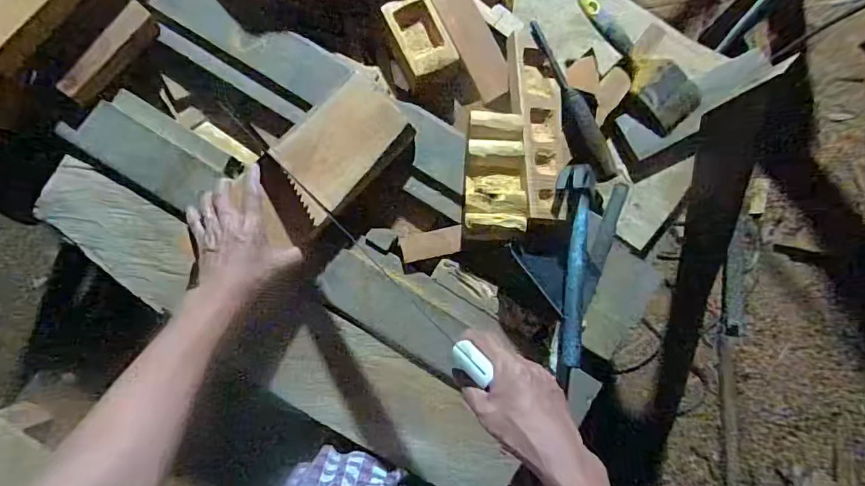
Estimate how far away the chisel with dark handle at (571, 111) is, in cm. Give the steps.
Edges: (531, 20), (605, 181)
Physical span: about 22.5 cm
Span in the image = sqrt((605 - 531)^2 + (181 - 20)^2) = 177 px
Focal length: about 470 px
Distance from the camera = focal length * physical span / span in the image = 470 * 22.5 / 177 = 59.7 cm
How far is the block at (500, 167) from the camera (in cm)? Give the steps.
Edges: (497, 112), (496, 240)
Physical span: about 15.0 cm
Span in the image = sqrt((497 - 496)^2 + (240 - 112)^2) = 128 px
Distance from the camera = focal length * physical span / span in the image = 470 * 15.0 / 128 = 55.1 cm
